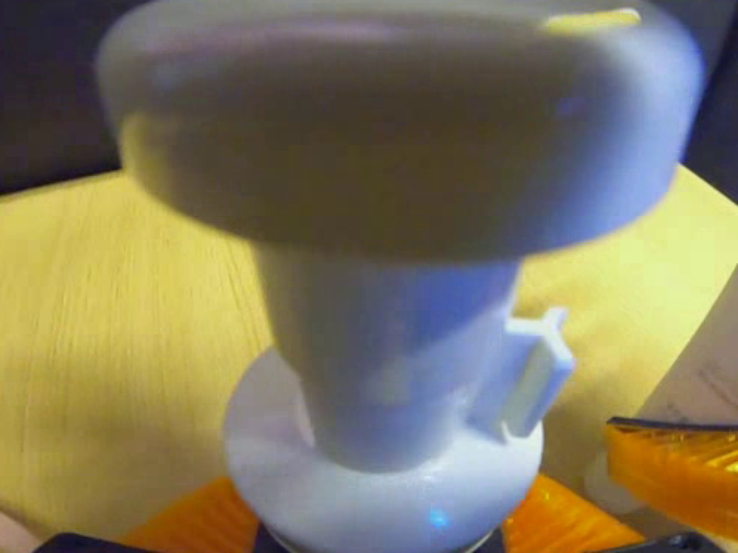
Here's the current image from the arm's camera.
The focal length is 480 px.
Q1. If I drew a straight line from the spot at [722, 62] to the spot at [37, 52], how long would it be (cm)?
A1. 80.9

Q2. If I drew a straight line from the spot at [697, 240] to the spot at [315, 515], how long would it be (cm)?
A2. 39.4

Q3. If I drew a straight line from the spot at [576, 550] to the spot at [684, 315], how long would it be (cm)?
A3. 26.2

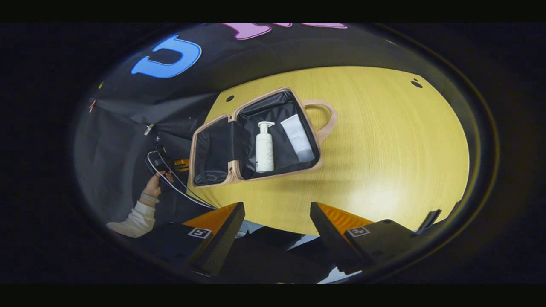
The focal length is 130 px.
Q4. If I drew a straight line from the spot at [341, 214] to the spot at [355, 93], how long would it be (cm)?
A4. 43.2

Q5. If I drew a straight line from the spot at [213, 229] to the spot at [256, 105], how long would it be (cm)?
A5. 42.0

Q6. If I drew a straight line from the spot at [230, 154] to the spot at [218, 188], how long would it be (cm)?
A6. 20.4

